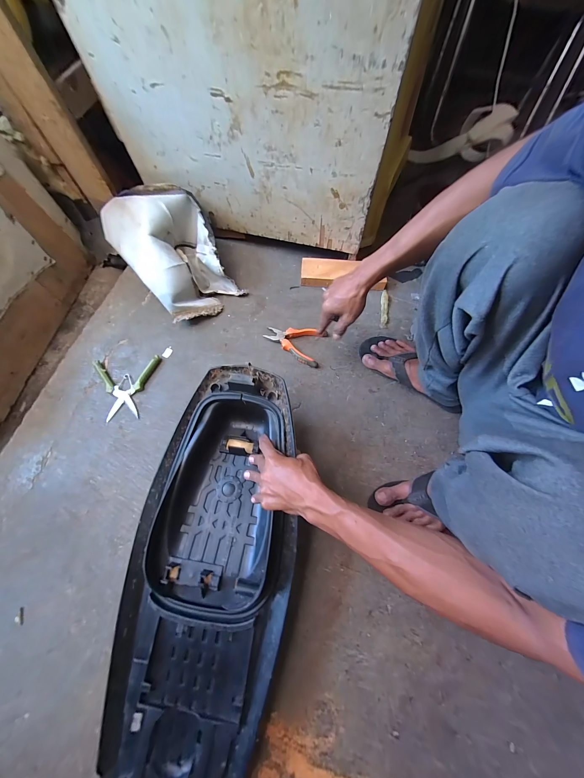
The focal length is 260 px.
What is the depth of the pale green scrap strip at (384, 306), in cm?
72.7
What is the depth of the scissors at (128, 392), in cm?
62.1
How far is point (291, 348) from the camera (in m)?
0.66
